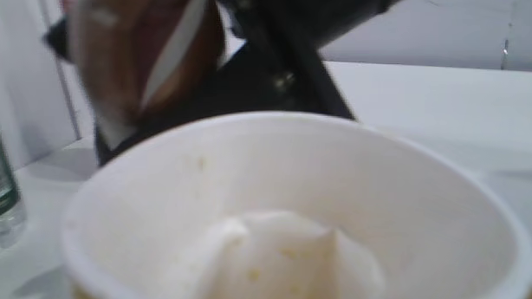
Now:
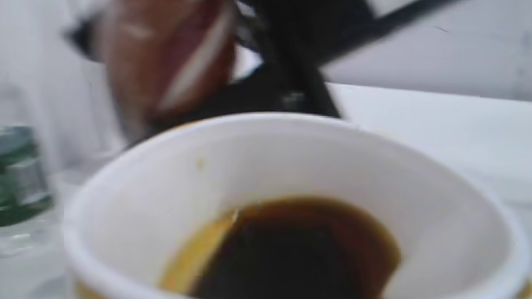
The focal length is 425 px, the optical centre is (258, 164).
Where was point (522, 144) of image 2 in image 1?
[485, 106]
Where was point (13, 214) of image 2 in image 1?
out of view
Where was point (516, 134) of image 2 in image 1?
[479, 97]
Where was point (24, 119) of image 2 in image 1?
out of view
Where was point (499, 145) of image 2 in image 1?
[463, 109]
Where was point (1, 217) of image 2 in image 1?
out of view
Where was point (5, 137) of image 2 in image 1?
out of view
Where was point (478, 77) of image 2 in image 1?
[437, 41]
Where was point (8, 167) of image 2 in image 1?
out of view
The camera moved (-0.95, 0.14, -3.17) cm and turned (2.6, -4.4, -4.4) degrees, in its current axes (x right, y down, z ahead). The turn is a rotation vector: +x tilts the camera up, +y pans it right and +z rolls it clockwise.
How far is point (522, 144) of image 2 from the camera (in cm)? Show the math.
Same point in image 1: (485, 106)
Lens distortion: small
With the camera's turn undone = (485, 106) rotated by (-2.6, 4.4, 4.4) degrees = (531, 143)
Parallax in x = 531 - 522 = 9 px, too small to triangulate
Estimated depth ≈ 46.2 cm
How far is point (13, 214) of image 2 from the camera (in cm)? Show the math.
Same point in image 1: out of view, so can't triangulate
Estimated depth ≈ 30.7 cm
